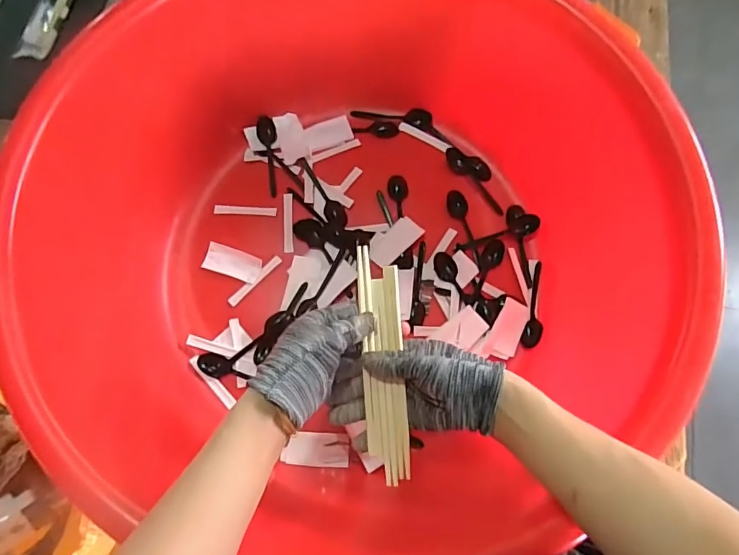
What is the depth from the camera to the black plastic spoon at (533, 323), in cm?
62.1
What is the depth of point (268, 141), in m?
0.67
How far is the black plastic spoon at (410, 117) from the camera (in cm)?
70.4
